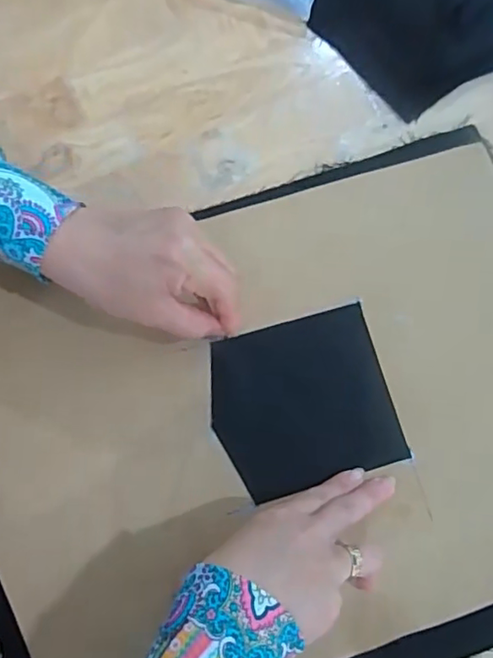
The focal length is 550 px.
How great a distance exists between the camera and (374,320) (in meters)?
0.398

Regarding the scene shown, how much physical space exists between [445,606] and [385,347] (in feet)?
0.576

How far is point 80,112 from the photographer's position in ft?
1.533

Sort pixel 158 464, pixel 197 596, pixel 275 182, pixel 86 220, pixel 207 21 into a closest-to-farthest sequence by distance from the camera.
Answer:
pixel 197 596 < pixel 86 220 < pixel 158 464 < pixel 275 182 < pixel 207 21

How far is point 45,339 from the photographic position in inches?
15.12

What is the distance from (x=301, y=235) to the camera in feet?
1.345

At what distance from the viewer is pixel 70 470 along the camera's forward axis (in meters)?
0.362

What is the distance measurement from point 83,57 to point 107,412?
11.59 inches

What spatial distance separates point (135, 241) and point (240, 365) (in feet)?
0.390

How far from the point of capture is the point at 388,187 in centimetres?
42.0

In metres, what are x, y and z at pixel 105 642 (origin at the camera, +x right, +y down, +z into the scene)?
(-0.088, 0.198, 0.330)

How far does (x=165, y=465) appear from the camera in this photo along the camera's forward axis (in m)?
0.368

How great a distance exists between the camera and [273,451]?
1.214 feet

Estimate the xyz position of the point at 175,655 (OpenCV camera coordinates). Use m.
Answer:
(-0.031, 0.145, 0.231)

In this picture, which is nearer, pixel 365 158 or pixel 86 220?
pixel 86 220

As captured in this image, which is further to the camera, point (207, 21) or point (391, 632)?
point (207, 21)

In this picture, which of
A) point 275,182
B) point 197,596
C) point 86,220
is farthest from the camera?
point 275,182

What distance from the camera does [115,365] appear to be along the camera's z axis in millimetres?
384

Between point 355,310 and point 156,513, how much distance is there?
19.8 centimetres

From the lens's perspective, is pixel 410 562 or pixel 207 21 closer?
pixel 410 562

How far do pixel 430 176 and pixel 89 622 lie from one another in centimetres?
39.1

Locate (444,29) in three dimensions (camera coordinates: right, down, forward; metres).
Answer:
(0.154, -0.226, 0.451)

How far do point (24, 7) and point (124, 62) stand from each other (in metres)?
0.095
